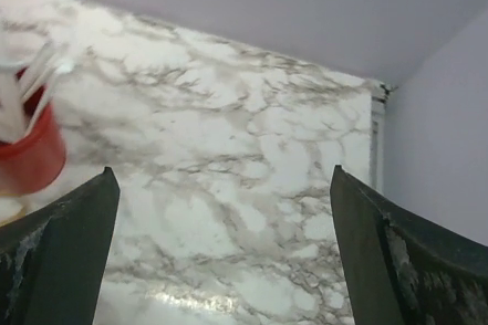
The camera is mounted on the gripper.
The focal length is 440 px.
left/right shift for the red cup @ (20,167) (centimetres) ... left by 23.3
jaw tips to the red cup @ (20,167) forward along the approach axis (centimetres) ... 18.9
